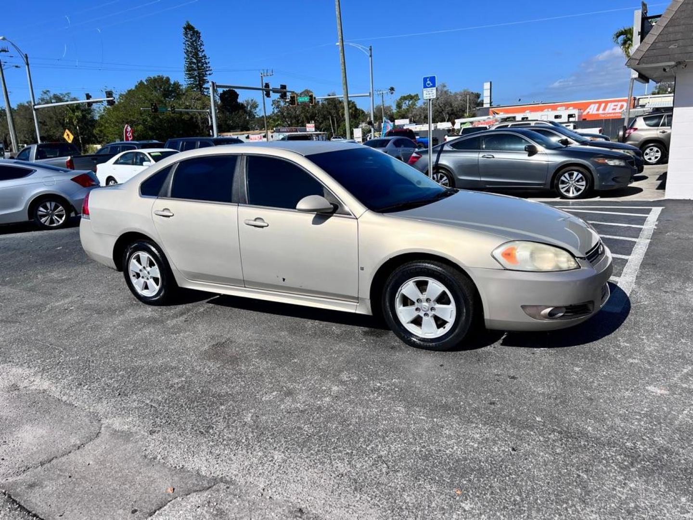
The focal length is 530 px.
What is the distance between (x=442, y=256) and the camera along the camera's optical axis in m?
3.73

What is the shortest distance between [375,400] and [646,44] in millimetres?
9877

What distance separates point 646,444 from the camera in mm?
2768

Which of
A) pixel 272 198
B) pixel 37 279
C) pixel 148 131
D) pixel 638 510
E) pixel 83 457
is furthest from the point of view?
pixel 148 131

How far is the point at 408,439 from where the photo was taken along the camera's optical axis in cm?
291

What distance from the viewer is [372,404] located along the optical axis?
3303 mm

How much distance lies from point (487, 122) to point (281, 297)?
156 feet

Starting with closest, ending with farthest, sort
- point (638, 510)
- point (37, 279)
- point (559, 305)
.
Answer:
point (638, 510)
point (559, 305)
point (37, 279)

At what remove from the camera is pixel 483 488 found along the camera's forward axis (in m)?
2.50

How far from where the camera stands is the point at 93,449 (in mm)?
2971

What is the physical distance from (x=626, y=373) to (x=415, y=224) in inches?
68.0

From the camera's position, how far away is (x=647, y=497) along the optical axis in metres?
2.38

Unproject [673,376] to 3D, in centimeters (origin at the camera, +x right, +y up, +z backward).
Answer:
(213, -76, -345)

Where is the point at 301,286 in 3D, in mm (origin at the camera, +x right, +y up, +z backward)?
(-361, -213, -4305)

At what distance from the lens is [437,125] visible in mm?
65500

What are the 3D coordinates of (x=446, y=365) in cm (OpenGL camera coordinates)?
(70, -75, -374)

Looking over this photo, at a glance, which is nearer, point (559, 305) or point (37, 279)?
point (559, 305)

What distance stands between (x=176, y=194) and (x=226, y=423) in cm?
251

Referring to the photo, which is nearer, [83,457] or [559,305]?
[83,457]

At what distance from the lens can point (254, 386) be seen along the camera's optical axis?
11.8 ft

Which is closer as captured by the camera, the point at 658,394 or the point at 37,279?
the point at 658,394

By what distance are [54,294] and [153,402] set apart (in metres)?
3.28

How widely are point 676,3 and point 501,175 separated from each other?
173 inches
